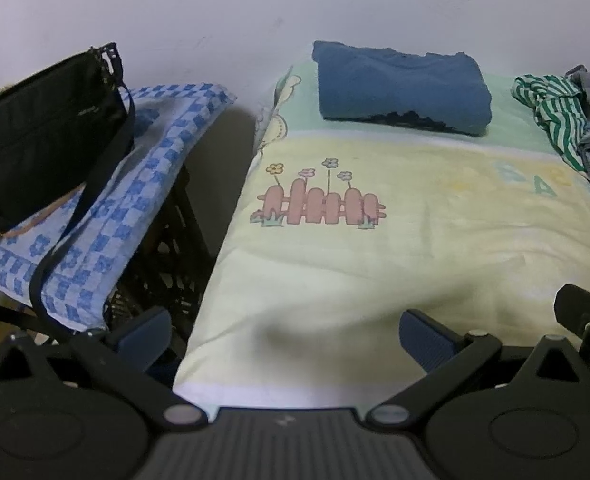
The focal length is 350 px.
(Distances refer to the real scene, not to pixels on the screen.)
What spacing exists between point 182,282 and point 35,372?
27.60 inches

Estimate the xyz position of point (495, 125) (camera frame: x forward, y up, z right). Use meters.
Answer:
(0.441, 0.164, 0.294)

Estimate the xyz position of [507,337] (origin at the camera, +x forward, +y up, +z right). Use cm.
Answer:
(25.2, -8.3, 17.9)

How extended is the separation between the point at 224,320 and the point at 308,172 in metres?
0.186

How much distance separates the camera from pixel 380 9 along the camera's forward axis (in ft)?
1.589

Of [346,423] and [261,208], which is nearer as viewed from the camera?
[346,423]

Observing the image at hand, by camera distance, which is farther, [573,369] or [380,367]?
[380,367]

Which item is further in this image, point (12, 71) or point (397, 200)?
point (12, 71)

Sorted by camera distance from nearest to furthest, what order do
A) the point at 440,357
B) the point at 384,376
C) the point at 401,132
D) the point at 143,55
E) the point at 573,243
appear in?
the point at 440,357 < the point at 384,376 < the point at 573,243 < the point at 401,132 < the point at 143,55

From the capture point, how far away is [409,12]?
18.83 inches

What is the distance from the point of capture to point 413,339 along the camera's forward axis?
5.05 inches

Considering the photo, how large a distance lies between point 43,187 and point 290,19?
46.8 centimetres

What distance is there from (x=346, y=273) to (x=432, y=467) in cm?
25.6

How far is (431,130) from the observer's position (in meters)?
0.432

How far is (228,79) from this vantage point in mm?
623

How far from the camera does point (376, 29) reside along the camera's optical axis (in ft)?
1.689

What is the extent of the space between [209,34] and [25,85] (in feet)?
1.168

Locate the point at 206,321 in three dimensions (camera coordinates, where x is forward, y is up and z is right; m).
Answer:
(0.282, -0.068, -0.073)

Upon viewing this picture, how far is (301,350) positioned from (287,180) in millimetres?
188

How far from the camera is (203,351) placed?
0.262 metres

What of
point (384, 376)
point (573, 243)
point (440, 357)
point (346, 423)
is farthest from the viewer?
point (573, 243)

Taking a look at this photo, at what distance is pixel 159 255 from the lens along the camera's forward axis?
707 millimetres

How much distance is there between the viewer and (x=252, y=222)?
0.341 meters
